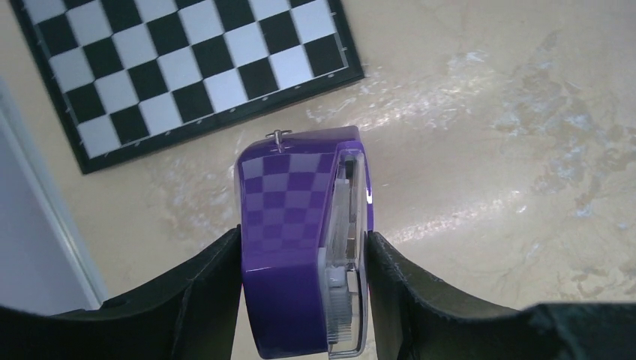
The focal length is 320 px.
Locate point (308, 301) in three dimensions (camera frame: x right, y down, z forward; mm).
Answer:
(-5, 40, 107)

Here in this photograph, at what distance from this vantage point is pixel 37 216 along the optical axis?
14.93 inches

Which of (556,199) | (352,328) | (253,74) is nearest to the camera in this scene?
(352,328)

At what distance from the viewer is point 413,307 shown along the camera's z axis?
0.070 meters

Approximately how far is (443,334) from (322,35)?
0.320 meters

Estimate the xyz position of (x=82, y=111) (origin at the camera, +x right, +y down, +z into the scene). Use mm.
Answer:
(-252, -75, 334)

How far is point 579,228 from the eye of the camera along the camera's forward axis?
0.362 m

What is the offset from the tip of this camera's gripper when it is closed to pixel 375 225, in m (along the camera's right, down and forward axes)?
(0.067, 0.024, 0.217)

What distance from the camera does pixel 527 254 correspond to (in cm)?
36.6

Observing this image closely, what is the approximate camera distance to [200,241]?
37.1 centimetres

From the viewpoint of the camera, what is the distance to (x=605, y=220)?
360 mm

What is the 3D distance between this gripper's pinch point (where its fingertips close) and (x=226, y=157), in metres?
0.238

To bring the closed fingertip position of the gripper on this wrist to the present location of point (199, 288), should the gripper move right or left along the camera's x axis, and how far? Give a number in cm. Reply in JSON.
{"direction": "left", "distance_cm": 2.5}

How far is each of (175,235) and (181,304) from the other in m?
0.328

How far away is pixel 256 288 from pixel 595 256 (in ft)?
1.400

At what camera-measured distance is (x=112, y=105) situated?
0.332 metres

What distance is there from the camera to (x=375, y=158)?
356 millimetres

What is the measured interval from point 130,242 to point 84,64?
0.197 m

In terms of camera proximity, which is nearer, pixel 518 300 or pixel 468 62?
pixel 468 62

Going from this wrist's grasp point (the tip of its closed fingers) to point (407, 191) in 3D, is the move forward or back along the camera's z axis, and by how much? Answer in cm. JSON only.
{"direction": "forward", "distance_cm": 21.2}

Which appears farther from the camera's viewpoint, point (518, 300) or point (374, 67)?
point (518, 300)

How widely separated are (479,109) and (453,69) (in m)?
0.052

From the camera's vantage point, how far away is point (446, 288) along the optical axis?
8.1 centimetres

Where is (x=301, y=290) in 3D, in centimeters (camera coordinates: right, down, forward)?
(-0.7, 3.6, 10.6)

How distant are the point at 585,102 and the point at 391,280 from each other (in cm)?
38.6

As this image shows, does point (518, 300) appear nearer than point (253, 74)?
No

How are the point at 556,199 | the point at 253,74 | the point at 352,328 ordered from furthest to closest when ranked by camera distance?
the point at 556,199
the point at 253,74
the point at 352,328
